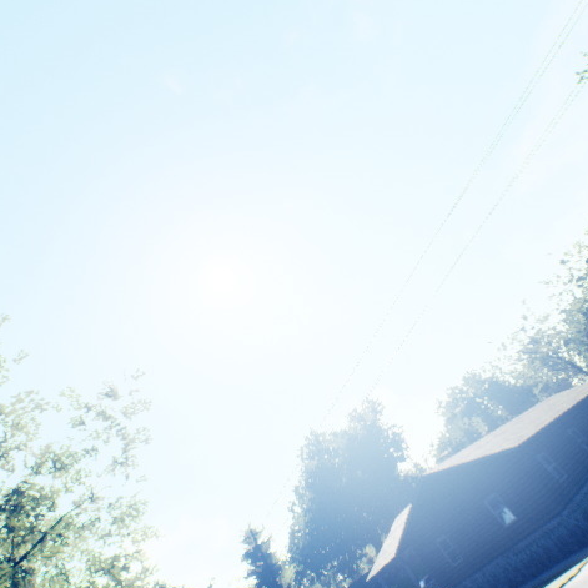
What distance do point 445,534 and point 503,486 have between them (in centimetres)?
570

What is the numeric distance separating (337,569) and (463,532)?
63.9 meters

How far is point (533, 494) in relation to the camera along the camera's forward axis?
59.4 ft

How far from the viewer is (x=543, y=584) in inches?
539

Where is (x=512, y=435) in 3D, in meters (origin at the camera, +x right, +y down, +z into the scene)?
(13.15, 8.46, 21.99)

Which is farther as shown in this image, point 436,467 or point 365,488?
point 365,488

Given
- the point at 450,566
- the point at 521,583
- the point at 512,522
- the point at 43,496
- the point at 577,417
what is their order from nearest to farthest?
the point at 521,583
the point at 512,522
the point at 43,496
the point at 450,566
the point at 577,417

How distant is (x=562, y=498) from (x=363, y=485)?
50336 mm

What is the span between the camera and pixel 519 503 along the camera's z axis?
18644 mm

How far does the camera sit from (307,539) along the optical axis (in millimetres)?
67824

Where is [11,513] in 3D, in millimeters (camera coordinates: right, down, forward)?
(-10729, 8570, 16005)

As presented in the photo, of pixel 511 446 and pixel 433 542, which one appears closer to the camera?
pixel 511 446

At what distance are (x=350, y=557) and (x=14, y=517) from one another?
66.8 meters

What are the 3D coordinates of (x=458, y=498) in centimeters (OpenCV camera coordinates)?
(969, 1195, 2146)

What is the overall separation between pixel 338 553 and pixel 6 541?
60.8 metres

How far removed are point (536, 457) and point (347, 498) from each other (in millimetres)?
57655

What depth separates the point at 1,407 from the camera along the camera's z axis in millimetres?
19389

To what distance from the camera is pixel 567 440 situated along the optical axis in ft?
72.6

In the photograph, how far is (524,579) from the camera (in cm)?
1680

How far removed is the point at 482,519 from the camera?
20.3 metres

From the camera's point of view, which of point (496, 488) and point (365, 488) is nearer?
point (496, 488)

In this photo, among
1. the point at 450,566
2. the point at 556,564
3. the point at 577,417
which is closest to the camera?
the point at 556,564

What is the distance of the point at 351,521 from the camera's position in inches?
2520
